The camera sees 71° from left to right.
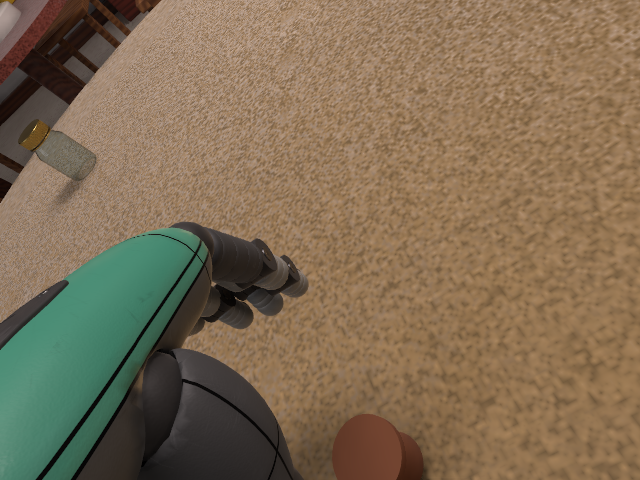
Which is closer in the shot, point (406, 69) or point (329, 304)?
point (329, 304)

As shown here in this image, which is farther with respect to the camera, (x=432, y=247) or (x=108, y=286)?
(x=432, y=247)

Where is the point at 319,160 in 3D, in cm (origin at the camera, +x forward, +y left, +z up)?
(39.2, 0.0, 7.0)

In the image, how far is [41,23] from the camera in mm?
1769

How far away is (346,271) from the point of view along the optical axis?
31.9 cm

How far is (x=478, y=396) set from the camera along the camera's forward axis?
9.20 inches

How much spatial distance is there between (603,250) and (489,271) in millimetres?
58

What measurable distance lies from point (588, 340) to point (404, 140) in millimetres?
193

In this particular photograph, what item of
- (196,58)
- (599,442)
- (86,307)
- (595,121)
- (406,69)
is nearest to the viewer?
(86,307)

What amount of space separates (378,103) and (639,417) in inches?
11.30

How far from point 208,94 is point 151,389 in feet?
1.770

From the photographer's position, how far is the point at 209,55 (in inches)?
24.67

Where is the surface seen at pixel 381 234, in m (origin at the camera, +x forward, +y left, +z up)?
(0.317, -0.044, 0.004)

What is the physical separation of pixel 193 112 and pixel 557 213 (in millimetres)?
457

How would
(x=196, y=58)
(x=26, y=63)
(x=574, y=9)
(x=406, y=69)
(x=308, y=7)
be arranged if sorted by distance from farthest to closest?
(x=26, y=63) → (x=196, y=58) → (x=308, y=7) → (x=406, y=69) → (x=574, y=9)

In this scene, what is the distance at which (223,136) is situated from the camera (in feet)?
1.644

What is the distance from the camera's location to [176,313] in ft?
0.346

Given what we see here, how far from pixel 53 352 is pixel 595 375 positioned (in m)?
0.225

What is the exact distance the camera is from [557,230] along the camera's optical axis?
0.826ft

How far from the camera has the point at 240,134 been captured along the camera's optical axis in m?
0.483

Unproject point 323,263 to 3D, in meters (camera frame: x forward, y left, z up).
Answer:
(0.334, -0.003, -0.018)

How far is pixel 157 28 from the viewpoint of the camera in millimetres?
808

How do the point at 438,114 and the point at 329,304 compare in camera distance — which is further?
the point at 438,114
